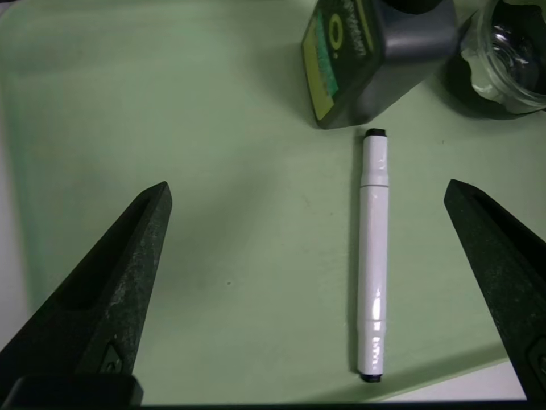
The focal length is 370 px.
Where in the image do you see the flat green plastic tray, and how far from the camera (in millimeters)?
(144, 143), 219 millimeters

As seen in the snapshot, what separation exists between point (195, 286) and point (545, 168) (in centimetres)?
25.2

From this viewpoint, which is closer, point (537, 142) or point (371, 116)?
point (371, 116)

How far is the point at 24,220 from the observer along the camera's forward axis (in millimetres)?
206

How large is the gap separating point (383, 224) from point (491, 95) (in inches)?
3.96

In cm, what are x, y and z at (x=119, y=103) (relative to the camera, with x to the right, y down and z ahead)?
(-9.2, -6.1, 21.9)

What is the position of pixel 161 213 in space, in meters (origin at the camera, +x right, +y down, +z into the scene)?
(-0.034, 0.003, 0.113)

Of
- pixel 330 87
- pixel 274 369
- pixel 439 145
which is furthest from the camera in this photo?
pixel 439 145

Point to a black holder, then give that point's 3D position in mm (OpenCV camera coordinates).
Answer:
(534,53), at (176, -101, 240)

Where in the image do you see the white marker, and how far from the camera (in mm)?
[373, 257], 218 mm

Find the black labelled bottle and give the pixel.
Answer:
[367,57]

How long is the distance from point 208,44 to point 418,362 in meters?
0.24

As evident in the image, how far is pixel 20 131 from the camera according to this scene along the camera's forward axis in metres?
0.21

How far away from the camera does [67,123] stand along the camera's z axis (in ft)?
0.70

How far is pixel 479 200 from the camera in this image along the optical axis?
4.23 inches

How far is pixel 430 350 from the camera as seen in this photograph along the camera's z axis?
229 mm

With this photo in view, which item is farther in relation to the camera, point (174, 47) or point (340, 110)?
point (174, 47)

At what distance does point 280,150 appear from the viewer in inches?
9.05

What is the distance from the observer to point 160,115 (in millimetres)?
222

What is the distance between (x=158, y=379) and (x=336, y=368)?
0.10m

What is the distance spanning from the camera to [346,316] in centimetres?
22.5
